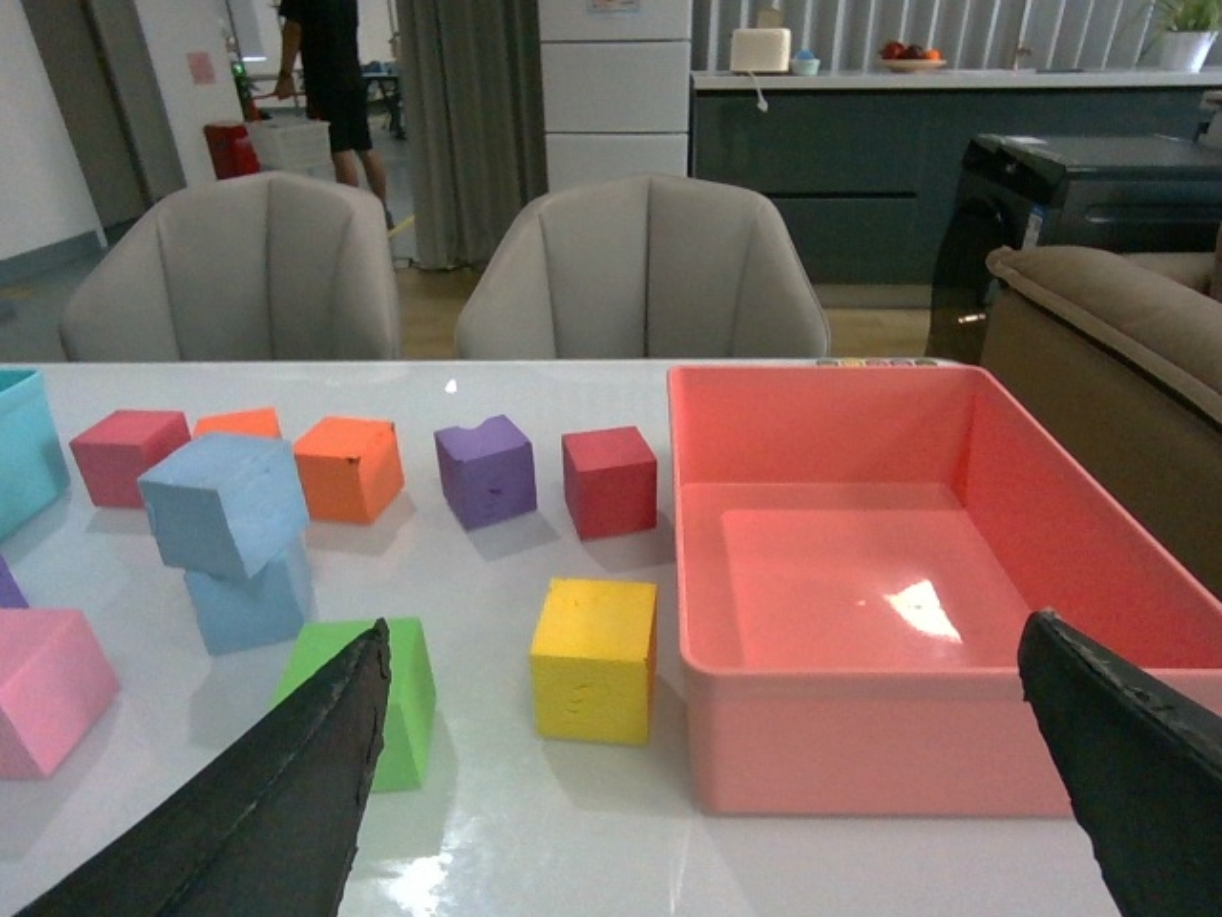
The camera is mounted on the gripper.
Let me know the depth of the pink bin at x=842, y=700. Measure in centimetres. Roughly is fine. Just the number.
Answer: 31
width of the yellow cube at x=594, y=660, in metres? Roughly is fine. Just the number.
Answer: 0.06
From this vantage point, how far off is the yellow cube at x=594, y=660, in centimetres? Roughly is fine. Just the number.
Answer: 37
